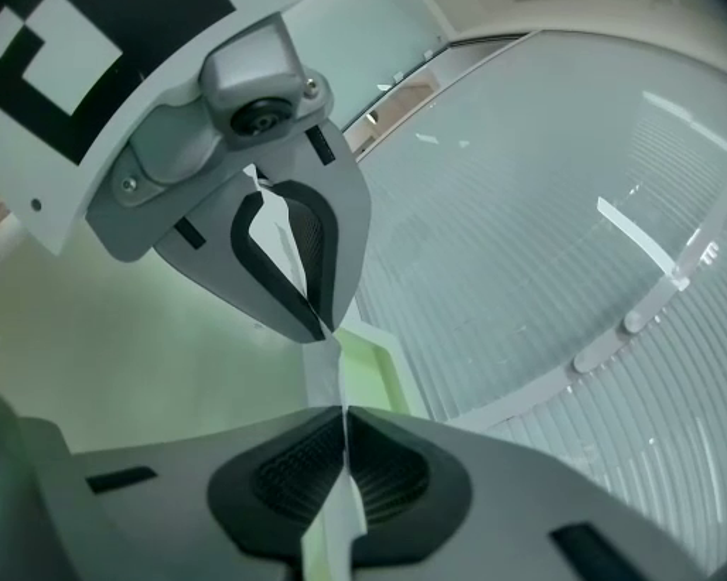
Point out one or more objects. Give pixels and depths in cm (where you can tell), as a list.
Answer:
- window blind [573, 225]
- sheet [321, 358]: 13.4 cm

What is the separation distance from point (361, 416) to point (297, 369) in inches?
6.86

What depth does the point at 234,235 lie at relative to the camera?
0.094m

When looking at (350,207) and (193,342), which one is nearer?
(350,207)

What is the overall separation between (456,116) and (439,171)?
30.9 centimetres

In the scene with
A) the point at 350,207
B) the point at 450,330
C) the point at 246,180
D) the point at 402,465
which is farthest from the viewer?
the point at 450,330

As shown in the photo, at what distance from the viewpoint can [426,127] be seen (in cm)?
69.4

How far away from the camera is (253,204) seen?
3.75 inches

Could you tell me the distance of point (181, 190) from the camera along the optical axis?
71 mm

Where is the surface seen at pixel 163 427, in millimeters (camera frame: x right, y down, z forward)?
(-148, 102, 102)

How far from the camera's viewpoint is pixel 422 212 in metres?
0.516

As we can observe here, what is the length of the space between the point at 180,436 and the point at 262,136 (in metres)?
0.204

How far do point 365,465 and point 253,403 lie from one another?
0.512 ft

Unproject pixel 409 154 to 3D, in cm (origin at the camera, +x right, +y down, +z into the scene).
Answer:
(16.5, -47.2, 67.8)

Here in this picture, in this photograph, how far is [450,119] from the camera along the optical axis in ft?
2.044

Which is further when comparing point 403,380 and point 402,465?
point 403,380

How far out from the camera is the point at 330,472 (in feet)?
0.209

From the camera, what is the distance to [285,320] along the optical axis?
116 mm
